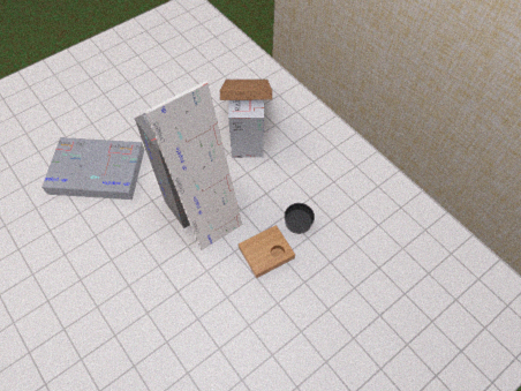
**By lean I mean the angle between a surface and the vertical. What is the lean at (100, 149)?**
90°.

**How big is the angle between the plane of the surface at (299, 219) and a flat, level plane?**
0°.

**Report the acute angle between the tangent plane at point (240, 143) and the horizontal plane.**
90°.

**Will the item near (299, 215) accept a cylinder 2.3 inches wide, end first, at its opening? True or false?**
False.

